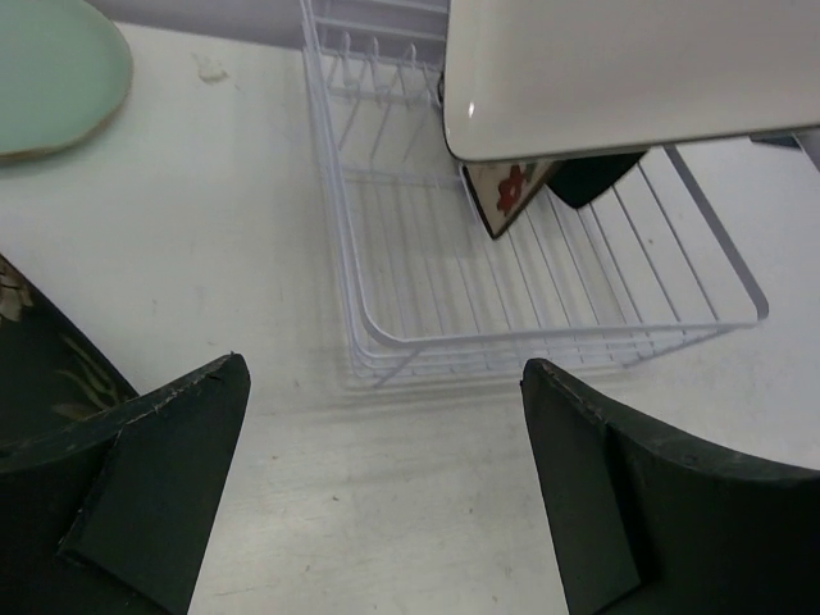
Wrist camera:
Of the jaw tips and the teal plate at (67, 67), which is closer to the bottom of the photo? the jaw tips
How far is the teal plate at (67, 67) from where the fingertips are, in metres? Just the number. 0.425
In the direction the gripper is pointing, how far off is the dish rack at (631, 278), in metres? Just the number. 0.265
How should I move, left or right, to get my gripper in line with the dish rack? right
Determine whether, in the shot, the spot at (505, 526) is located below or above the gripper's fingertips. below
